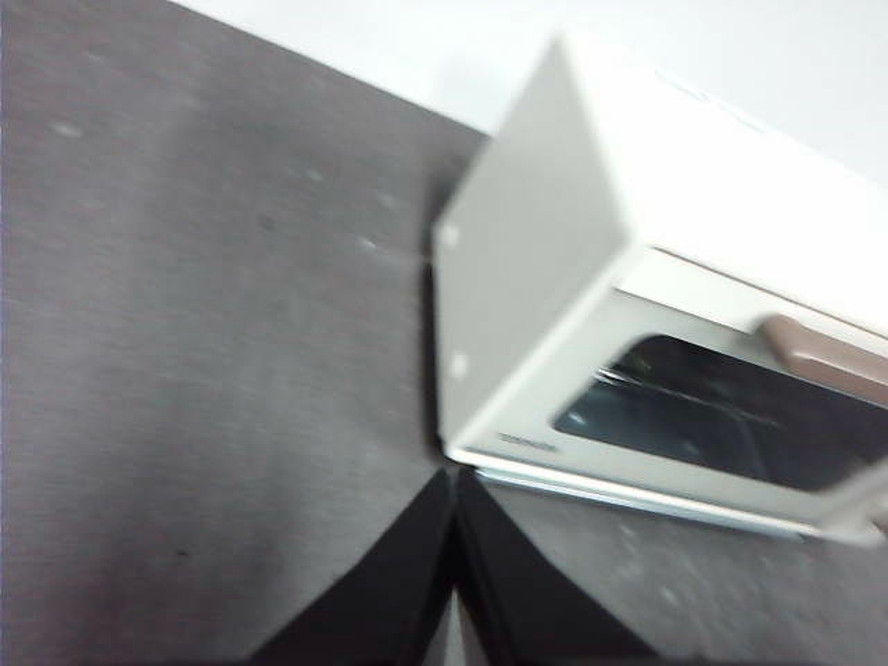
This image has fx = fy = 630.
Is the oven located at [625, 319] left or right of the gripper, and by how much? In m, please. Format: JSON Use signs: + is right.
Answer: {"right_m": 0.076}
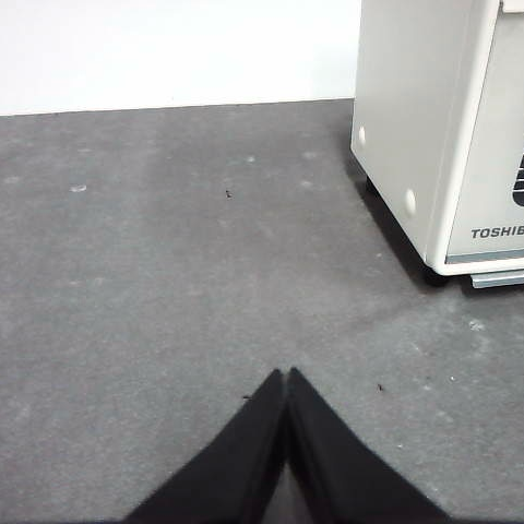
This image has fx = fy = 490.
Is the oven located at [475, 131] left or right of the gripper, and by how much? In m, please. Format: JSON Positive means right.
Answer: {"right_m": 0.100}
